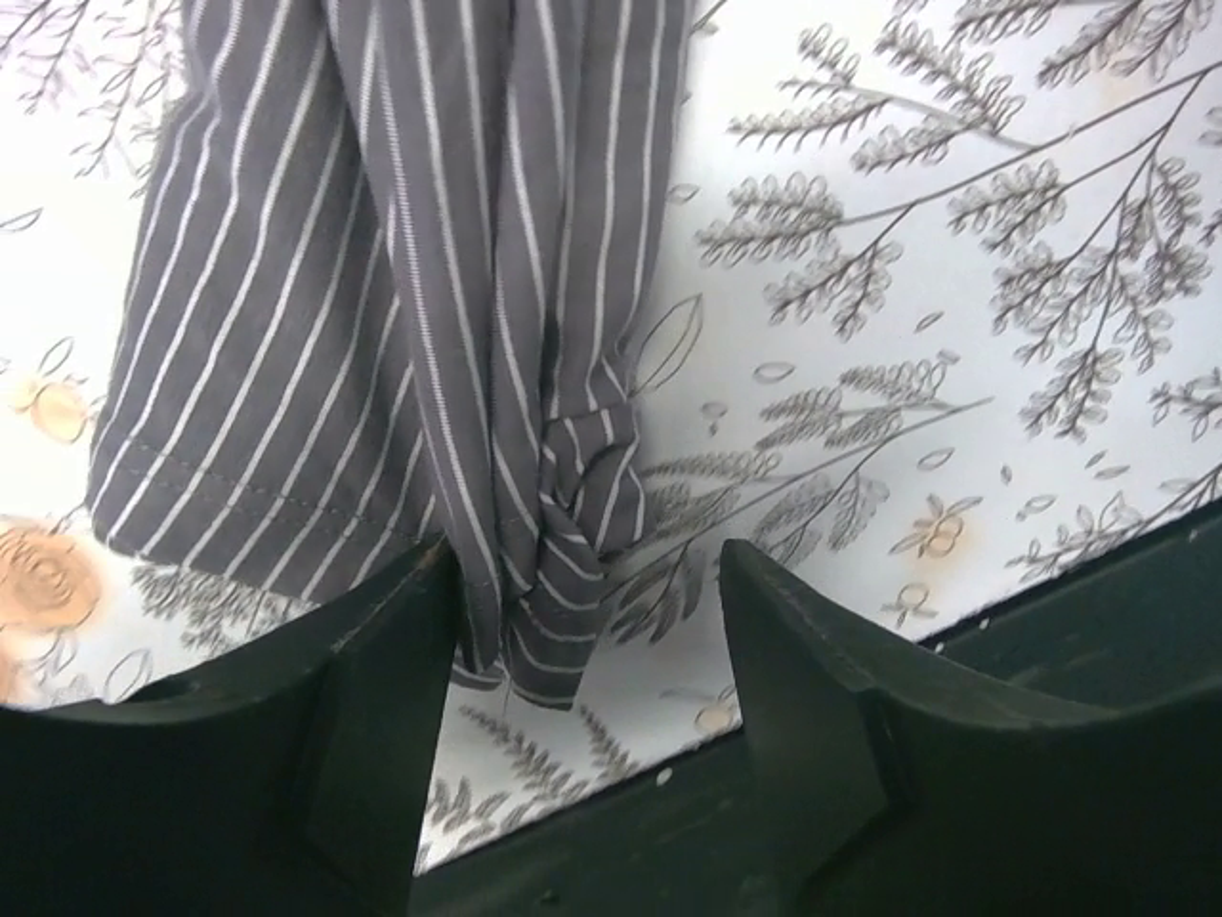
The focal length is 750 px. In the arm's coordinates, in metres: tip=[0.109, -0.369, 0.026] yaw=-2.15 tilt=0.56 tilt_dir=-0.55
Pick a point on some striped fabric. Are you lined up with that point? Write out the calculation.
Striped fabric: pixel (396, 247)
Spot straight below the gripper: (589, 555)
Gap right in the picture ≈ -0.027 m
Gap up in the picture ≈ 0.060 m
Picture right, in the arm's axes = (cos(yaw), sin(yaw)) = (cos(-2.15), sin(-2.15)) = (-0.547, -0.837)
Picture up, in the arm's axes = (-sin(yaw), cos(yaw)) = (0.837, -0.547)
Move = gap right × picture right + gap up × picture up = -0.027 × (-0.547, -0.837) + 0.060 × (0.837, -0.547) = (0.065, -0.010) m
Target = tip + move = (0.109, -0.369) + (0.065, -0.010) = (0.174, -0.379) m
Distance to move = √(0.065² + (-0.010)²) = 0.066 m
Lined up (within 0.02 m)? 0.066 ≥ 0.02, so no
